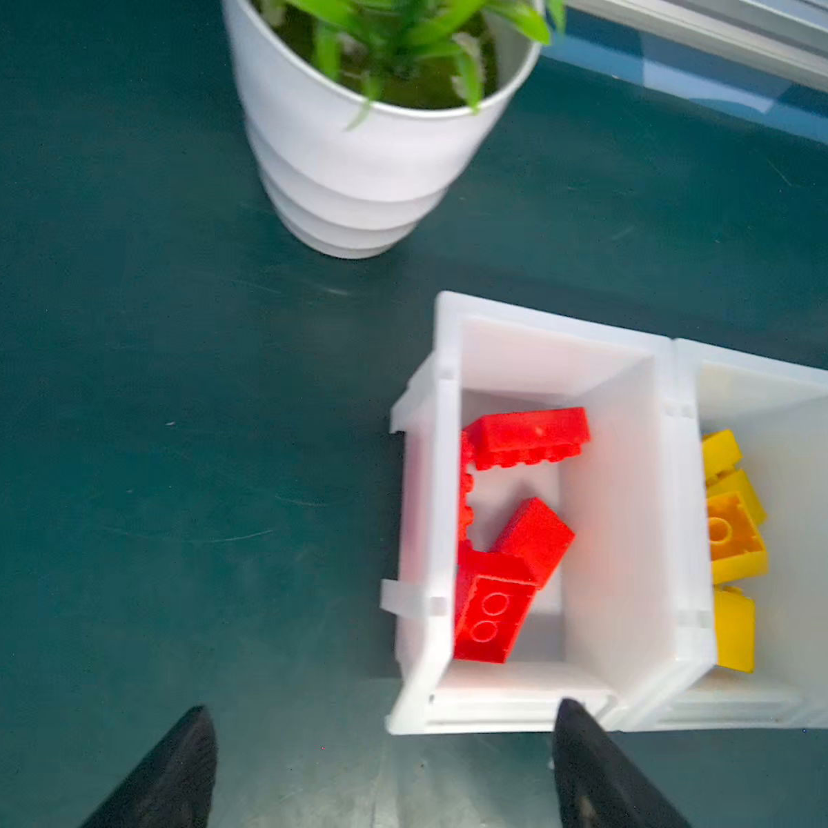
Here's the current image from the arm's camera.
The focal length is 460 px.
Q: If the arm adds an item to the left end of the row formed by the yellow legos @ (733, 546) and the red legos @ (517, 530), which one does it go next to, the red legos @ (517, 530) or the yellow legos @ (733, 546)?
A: the red legos
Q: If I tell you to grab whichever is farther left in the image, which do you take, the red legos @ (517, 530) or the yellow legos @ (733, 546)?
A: the red legos
